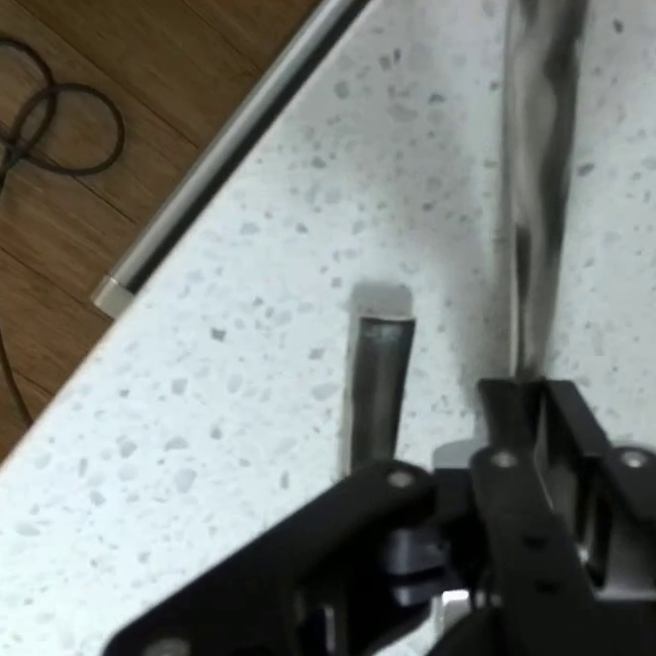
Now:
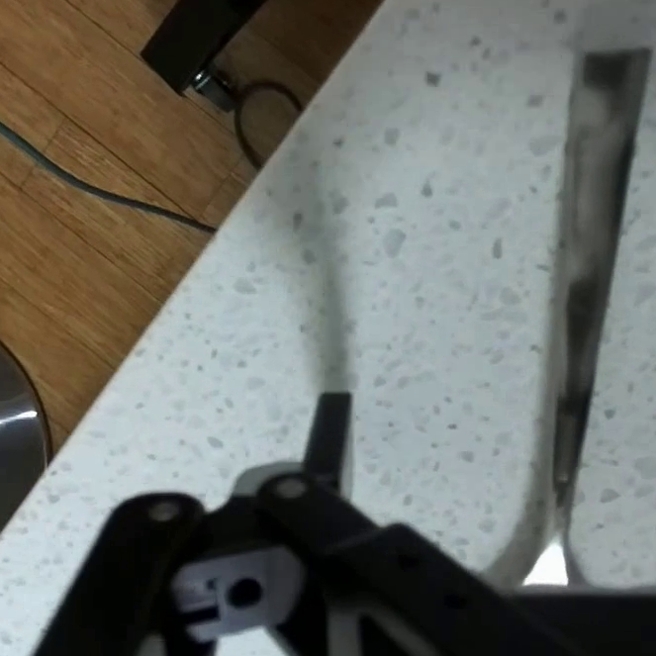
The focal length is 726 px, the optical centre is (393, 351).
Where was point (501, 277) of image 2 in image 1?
[289, 503]
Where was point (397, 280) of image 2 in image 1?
[189, 513]
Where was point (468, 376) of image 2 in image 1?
hidden
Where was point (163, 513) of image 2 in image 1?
on the gripper
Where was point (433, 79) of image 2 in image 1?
[219, 335]
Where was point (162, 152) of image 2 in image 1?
out of view
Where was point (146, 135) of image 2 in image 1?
out of view
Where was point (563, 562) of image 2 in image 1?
out of view
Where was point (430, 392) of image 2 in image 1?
hidden
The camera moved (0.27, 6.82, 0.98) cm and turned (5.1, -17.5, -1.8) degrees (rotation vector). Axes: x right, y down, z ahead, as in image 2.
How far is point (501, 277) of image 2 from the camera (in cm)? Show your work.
Match in image 1: (289, 503)
Lens distortion: small
Corrected for the turn = (289, 503) rotated by (-5.1, 17.5, 1.8) degrees = (507, 573)
Shift in y = 573 - 277 = 296 px
Pixels from centre = 573 - 351 = 222 px
Depth = (focal length · move down - pixels from centre · move ahead) / shift = (726 · 6.82 - 222 · 0.98) / 296 = (4951.32 - 217.56) / 296 = 4733.76 / 296 = 16.0 cm
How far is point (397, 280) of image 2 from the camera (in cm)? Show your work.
Match in image 1: (189, 513)
Lens distortion: small
Corrected for the turn = (189, 513) rotated by (-5.1, 17.5, 1.8) degrees = (408, 572)
Shift in y = 572 - 280 = 292 px
Pixels from centre = 572 - 351 = 221 px
Depth = (focal length · move down - pixels from centre · move ahead) / shift = (726 · 6.82 - 221 · 0.98) / 292 = (4951.32 - 216.58) / 292 = 4734.74 / 292 = 16.2 cm
